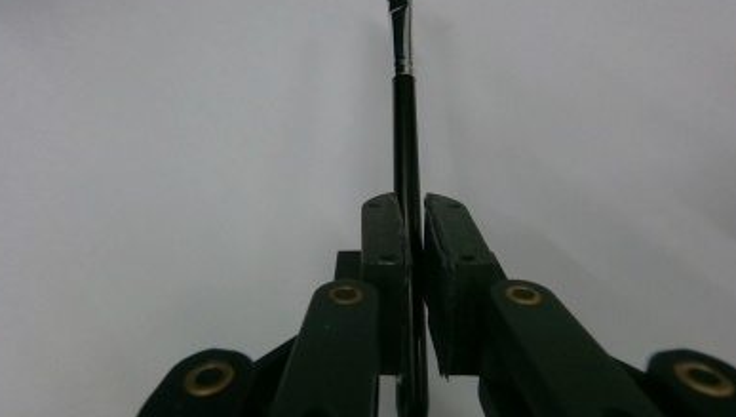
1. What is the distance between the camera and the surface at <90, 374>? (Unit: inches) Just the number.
5.0
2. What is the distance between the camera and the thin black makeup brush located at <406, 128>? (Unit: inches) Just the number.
4.2
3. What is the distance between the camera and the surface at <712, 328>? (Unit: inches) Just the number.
5.0
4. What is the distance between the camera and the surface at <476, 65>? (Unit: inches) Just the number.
6.7
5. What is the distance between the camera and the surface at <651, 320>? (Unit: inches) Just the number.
5.0
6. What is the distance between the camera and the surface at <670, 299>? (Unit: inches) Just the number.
5.1
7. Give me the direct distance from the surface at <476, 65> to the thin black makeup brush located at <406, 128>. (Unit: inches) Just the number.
3.3
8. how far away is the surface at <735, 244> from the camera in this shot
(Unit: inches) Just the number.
5.4
